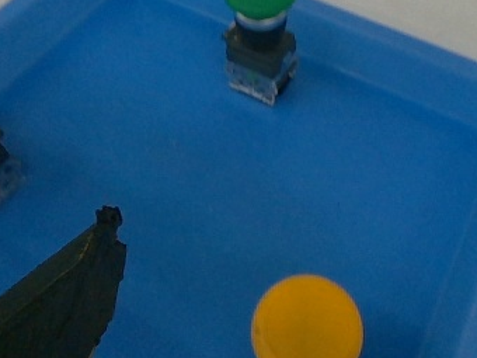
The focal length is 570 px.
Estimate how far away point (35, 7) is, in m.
0.352
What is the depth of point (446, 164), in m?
0.321
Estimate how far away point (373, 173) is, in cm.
31.5
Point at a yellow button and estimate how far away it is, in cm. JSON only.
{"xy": [306, 333], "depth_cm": 18.8}
